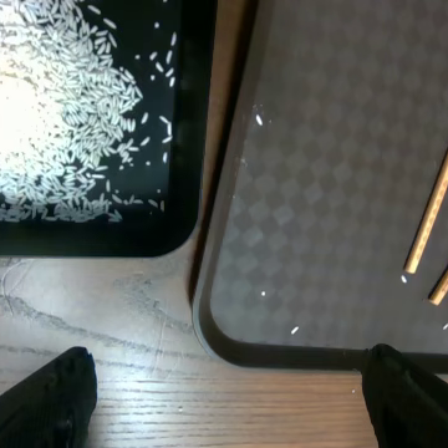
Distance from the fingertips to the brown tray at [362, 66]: 0.227 m.
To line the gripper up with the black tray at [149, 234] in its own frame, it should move 0.043 m left and 0.034 m down.
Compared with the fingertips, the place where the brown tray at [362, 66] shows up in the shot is higher.
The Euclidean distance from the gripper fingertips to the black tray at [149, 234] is 0.144 m.
